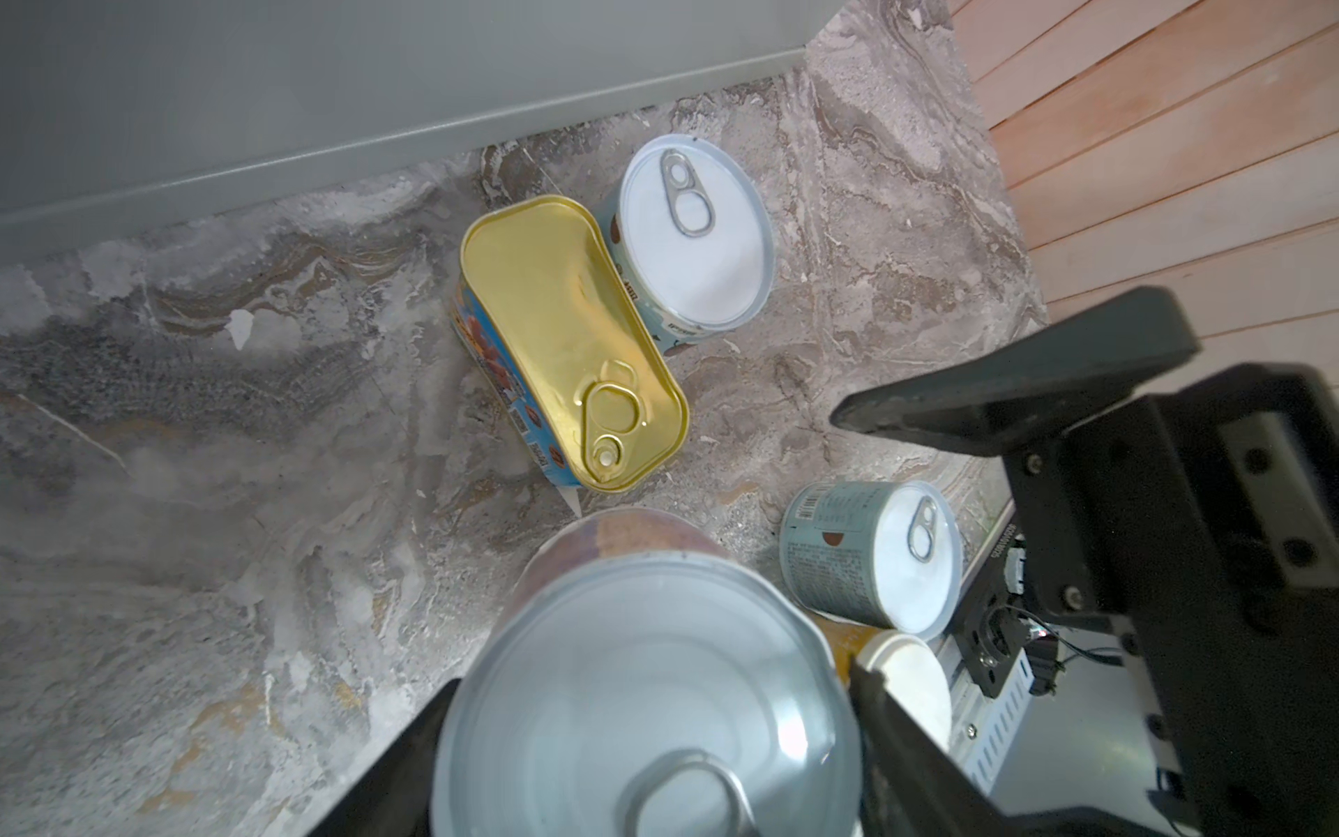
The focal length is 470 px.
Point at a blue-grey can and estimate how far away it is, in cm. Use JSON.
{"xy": [869, 559], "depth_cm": 22.4}
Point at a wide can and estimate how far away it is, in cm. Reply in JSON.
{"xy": [696, 239], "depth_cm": 19.0}
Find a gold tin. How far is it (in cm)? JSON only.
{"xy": [572, 340], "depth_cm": 17.2}
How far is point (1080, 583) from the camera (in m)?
0.139
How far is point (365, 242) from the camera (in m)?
0.183
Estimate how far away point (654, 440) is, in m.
0.184
